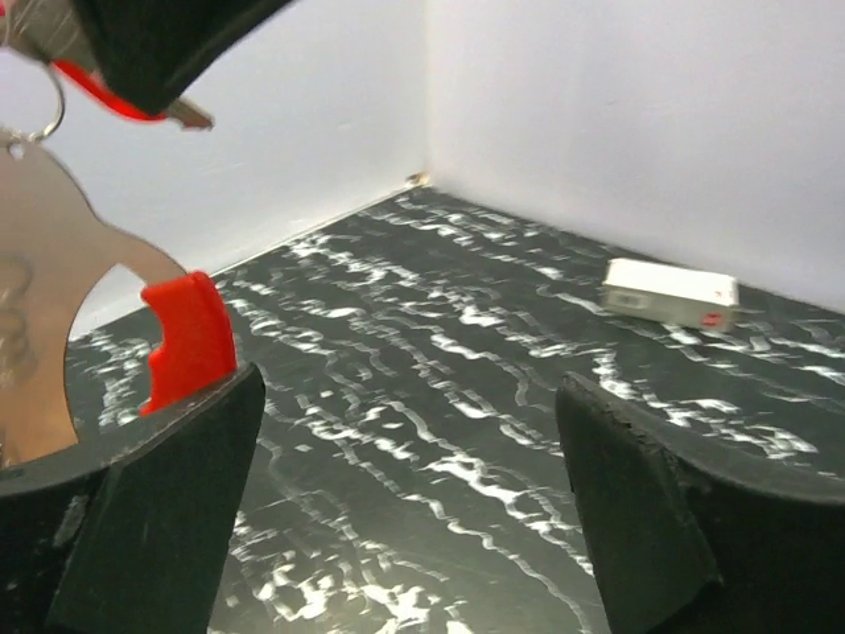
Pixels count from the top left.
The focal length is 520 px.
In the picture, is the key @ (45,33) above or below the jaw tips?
above
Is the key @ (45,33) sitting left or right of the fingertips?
left
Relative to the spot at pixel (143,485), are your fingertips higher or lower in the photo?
higher
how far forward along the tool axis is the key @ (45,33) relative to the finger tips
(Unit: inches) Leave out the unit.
1.4
